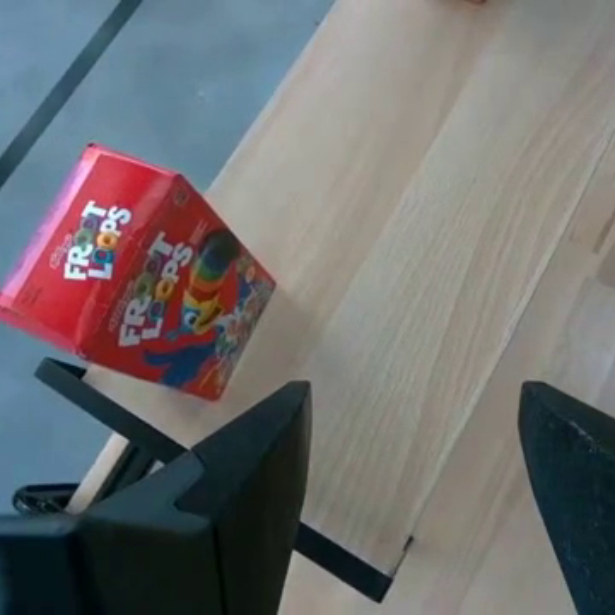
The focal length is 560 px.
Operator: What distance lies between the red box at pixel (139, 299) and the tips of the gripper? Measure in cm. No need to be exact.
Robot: About 13 cm
